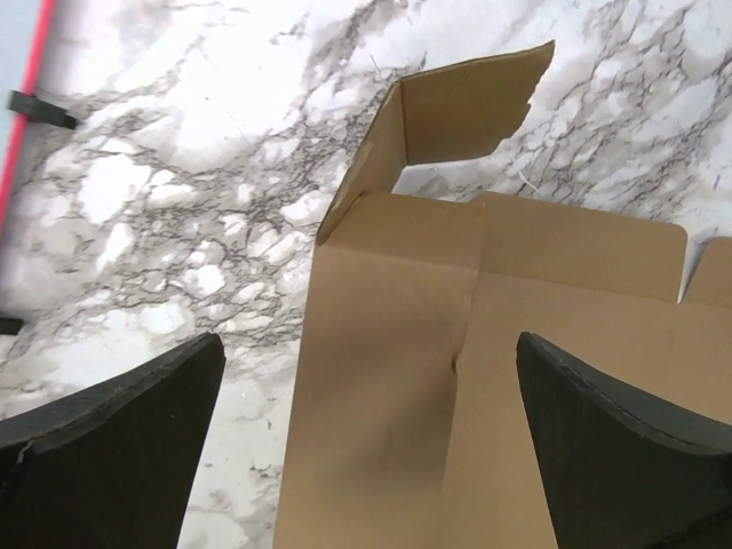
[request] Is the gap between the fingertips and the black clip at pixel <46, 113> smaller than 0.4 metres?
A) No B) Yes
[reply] B) Yes
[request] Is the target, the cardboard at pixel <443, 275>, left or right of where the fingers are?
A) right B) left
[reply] A) right
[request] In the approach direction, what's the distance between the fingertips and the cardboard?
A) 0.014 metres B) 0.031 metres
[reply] B) 0.031 metres
